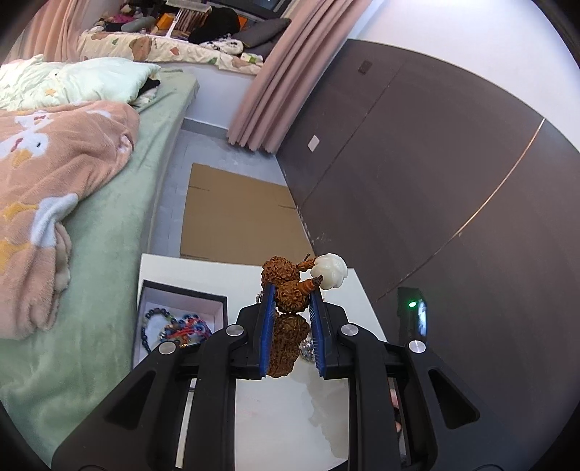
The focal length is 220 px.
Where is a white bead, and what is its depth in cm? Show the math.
Pixel: (330, 271)
Endpoints: (318, 256), (341, 285)
Apparent span = √((341 - 318)² + (285 - 256)²) = 37 px
Actual span ≈ 2.0 cm
Distance from the camera = focal length · actual span / apparent span = 220 · 2.0 / 37 = 11.9 cm
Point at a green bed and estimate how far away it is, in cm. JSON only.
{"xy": [108, 235], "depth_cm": 26.9}
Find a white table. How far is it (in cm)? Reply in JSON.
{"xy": [286, 416], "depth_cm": 22.5}
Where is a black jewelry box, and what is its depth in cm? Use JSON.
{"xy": [177, 319], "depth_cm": 24.9}
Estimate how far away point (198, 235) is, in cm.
92.6
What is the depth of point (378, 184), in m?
0.917
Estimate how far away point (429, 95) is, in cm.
68.9
